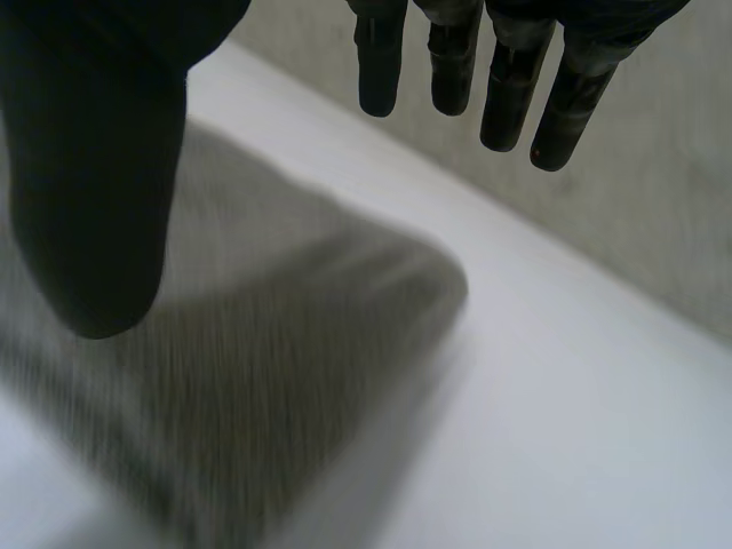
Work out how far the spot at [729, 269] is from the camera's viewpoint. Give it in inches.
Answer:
22.0 in
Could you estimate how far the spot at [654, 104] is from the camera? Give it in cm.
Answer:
56.0 cm
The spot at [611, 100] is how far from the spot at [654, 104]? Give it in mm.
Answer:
50 mm
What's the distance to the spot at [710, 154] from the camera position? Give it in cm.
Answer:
55.3 cm
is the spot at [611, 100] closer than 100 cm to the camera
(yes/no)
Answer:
yes
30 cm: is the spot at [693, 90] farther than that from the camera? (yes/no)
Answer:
yes
